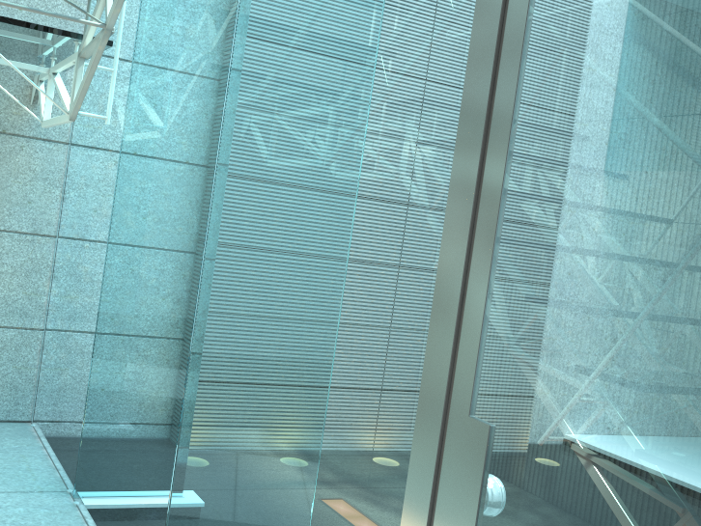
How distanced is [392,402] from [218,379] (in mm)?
675

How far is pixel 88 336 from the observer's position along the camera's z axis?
114 inches

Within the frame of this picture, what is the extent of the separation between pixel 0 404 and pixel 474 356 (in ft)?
9.94

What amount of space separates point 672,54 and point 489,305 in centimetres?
36

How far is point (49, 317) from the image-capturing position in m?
3.53

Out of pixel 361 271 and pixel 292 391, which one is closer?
pixel 361 271

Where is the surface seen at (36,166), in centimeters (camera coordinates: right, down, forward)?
(-133, -41, 354)

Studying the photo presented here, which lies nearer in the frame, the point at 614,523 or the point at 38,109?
the point at 614,523

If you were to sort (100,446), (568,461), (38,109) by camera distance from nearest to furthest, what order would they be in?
(568,461) → (100,446) → (38,109)

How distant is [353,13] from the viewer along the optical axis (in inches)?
57.1

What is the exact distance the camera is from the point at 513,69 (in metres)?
1.06

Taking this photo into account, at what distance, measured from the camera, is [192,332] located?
198cm

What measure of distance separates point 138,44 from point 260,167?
1.22 metres

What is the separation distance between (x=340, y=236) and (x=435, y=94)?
1.02 ft

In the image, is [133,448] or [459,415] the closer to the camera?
[459,415]

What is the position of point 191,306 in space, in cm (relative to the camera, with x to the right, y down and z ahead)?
(-37, 10, 200)

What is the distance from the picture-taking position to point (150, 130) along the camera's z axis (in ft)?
8.17

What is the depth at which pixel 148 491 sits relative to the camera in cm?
214

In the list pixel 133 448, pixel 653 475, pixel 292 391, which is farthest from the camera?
pixel 133 448

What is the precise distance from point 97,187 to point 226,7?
4.02 ft

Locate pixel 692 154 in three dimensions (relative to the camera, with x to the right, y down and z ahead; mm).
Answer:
(320, -102, 819)

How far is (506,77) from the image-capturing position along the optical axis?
3.50ft

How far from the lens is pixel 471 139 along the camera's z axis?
1107mm
